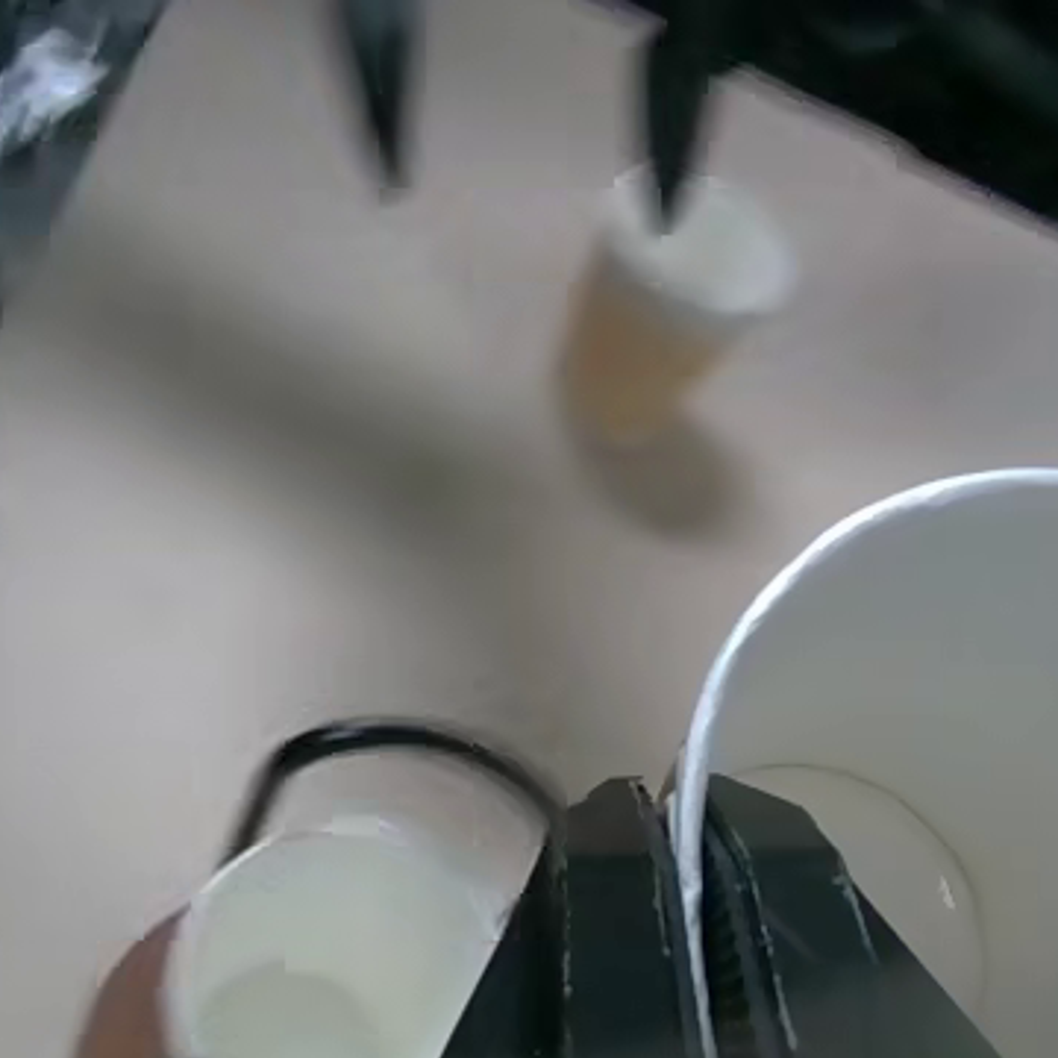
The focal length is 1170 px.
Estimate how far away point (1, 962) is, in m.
0.29
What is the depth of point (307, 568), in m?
0.39
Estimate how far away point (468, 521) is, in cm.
42.3
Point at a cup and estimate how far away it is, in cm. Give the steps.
Position in the image: (668, 295)
Edge pixels: (596, 246), (715, 359)
Size in the image = √((715 - 596)² + (359 - 246)²) = 164 px
True size ≈ 5.9 cm
Depth = focal length · true size / size in the image = 1170 · 5.9 / 164 = 42.1 cm
